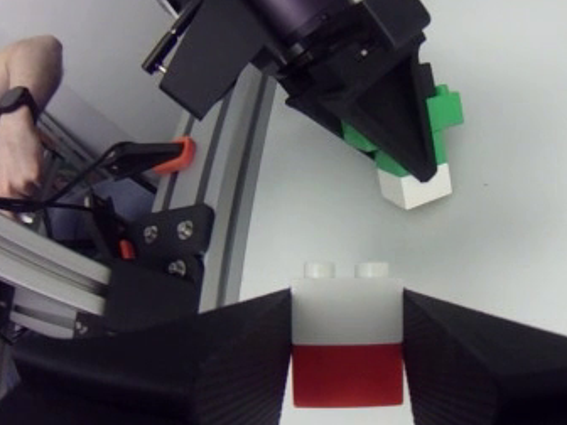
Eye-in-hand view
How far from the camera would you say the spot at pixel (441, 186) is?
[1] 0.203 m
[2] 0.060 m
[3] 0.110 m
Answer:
[1]
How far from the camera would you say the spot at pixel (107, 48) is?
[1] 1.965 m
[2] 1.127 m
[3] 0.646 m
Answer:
[2]
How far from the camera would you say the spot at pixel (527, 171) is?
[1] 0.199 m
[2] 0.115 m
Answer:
[1]
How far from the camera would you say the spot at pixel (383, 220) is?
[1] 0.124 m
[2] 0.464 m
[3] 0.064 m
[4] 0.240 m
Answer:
[4]
